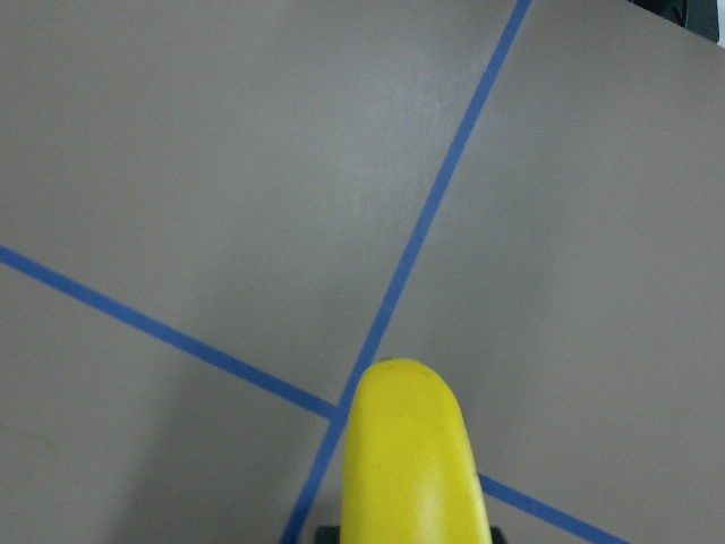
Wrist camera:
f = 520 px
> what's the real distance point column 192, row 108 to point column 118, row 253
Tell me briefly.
Going straight from point column 192, row 108 to point column 118, row 253 covers 0.113 metres.
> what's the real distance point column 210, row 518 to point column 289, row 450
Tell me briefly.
Going straight from point column 210, row 518 to point column 289, row 450 covers 0.061 metres.
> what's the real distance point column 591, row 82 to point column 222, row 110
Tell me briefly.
Going straight from point column 591, row 82 to point column 222, row 110 covers 0.279 metres.
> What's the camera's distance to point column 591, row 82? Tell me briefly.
In camera coordinates, point column 591, row 82 has a depth of 0.402 metres.
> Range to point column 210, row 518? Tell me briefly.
Measured from the camera, point column 210, row 518 is 0.320 metres away.
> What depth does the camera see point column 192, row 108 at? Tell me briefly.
Looking through the camera, point column 192, row 108 is about 0.367 metres away.
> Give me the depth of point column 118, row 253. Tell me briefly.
The distance from the camera to point column 118, row 253 is 0.344 metres.
